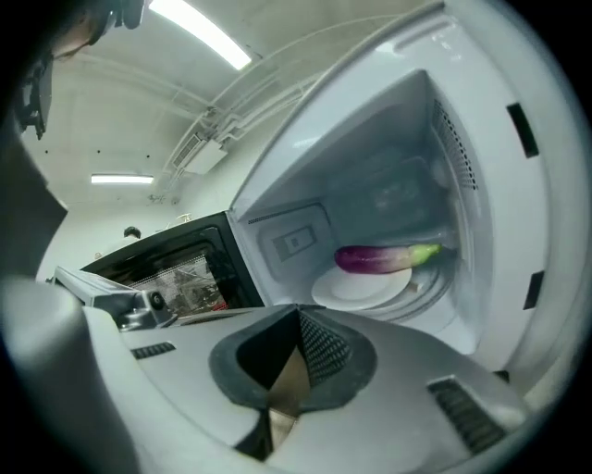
> Estimate how far the point at (303, 168) lies from the point at (282, 142) in the physical scene.
Approximately 28 millimetres.
> Does the point at (368, 255) appear deeper in the image than the point at (303, 168)? Write 1 for yes and 0 for no.
1
> Find the distance between the point at (212, 157) and the camera.
Approximately 2342 millimetres.
> How far back from the lens is the point at (240, 129)?
Approximately 1938 millimetres.
